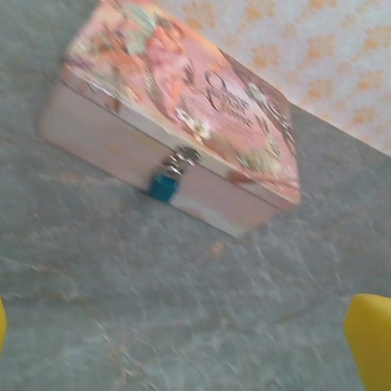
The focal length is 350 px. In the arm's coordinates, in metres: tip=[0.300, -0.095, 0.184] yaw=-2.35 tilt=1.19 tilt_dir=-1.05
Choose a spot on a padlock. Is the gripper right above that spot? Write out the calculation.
Padlock: at (166, 185)
Going straight down, the gripper lands at: (18, 386)
Error right in the picture ≈ 0.078 m
Error up in the picture ≈ 0.159 m
Picture right, in the arm's axes = (cos(yaw), sin(yaw)) = (cos(-2.35), sin(-2.35)) = (-0.703, -0.711)
Picture up, in the arm's axes = (-sin(yaw), cos(yaw)) = (0.711, -0.703)
Move = error right × picture right + error up × picture up = 0.078 × (-0.703, -0.711) + 0.159 × (0.711, -0.703) = (0.058, -0.167) m
New position = tip + move = (0.300, -0.095) + (0.058, -0.167) = (0.358, -0.262) m
Distance to move = √(0.058² + (-0.167)²) = 0.177 m
Lined up (within 0.02 m)? 0.177 ≥ 0.02, so no
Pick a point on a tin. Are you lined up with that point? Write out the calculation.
Tin: at (183, 82)
Going straight down, the gripper lands at: (18, 386)
Error right in the picture ≈ 0.066 m
Error up in the picture ≈ 0.244 m
Picture right, in the arm's axes = (cos(yaw), sin(yaw)) = (cos(-2.35), sin(-2.35)) = (-0.703, -0.711)
Picture up, in the arm's axes = (-sin(yaw), cos(yaw)) = (0.711, -0.703)
Move = error right × picture right + error up × picture up = 0.066 × (-0.703, -0.711) + 0.244 × (0.711, -0.703) = (0.127, -0.218) m
New position = tip + move = (0.300, -0.095) + (0.127, -0.218) = (0.427, -0.313) m
Distance to move = √(0.127² + (-0.218)²) = 0.252 m
Lined up (within 0.02 m)? 0.252 ≥ 0.02, so no
